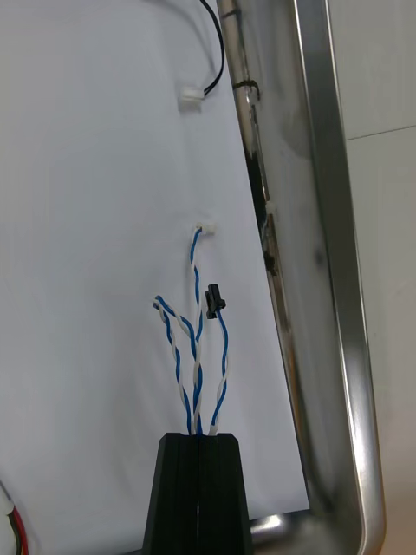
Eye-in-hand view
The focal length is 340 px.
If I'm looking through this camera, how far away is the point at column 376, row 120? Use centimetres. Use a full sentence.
Along the camera's viewing axis, the point at column 376, row 120 is 14.1 cm out.
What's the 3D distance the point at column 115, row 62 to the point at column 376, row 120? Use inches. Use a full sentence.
Between the point at column 115, row 62 and the point at column 376, row 120, the distance is 4.2 in.
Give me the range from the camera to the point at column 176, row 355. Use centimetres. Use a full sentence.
The point at column 176, row 355 appears at a camera distance of 14.6 cm.
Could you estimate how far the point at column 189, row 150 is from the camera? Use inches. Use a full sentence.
The z-distance from the camera to the point at column 189, row 150 is 5.2 in.
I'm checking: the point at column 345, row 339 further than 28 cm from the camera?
no
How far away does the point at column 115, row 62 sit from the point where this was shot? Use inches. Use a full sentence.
The camera is separated from the point at column 115, row 62 by 4.8 in.
